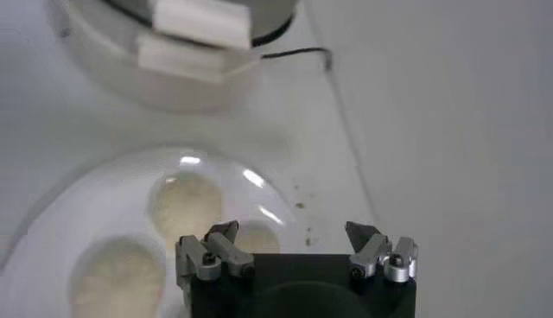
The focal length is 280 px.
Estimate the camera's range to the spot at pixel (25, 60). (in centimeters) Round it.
33
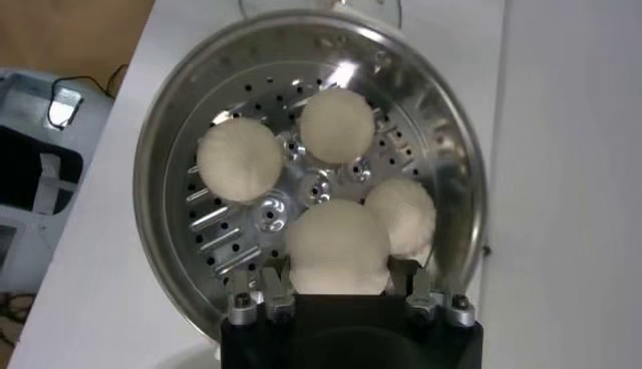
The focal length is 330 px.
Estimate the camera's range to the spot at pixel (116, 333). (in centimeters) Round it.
39
